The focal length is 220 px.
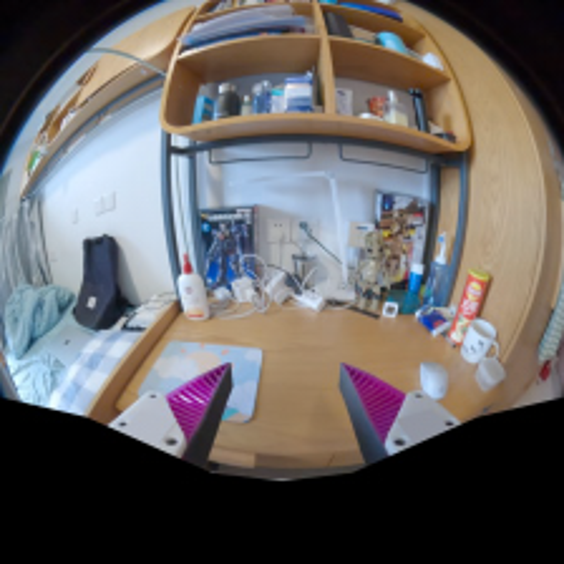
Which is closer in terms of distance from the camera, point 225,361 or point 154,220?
point 225,361

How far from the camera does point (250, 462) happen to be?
9.95 inches

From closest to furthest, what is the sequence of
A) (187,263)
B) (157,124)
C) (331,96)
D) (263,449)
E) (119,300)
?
1. (263,449)
2. (331,96)
3. (187,263)
4. (157,124)
5. (119,300)

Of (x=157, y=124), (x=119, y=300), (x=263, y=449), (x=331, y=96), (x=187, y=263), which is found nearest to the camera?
(x=263, y=449)

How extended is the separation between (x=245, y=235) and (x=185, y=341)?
1.246 ft

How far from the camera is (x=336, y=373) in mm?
432

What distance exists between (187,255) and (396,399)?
22.83 inches

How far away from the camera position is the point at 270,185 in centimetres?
70.5

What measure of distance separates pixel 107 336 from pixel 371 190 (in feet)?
3.535

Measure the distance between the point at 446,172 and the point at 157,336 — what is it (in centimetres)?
107.0

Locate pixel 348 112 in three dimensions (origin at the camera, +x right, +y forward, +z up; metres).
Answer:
(0.159, 0.392, 0.408)

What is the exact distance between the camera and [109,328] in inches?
29.95

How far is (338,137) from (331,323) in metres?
0.530

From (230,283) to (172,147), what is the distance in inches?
19.82

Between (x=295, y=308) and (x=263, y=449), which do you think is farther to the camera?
(x=295, y=308)

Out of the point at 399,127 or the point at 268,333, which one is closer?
the point at 399,127

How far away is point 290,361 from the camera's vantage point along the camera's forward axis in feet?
1.560

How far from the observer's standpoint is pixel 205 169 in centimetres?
69.2

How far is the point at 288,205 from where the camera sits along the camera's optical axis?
72.6cm

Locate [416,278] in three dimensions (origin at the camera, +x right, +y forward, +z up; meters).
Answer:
(0.467, 0.666, 0.011)

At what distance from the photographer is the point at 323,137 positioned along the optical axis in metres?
0.508

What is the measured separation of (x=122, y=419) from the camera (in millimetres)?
63

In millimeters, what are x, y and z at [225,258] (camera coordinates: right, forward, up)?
(-197, 739, 80)
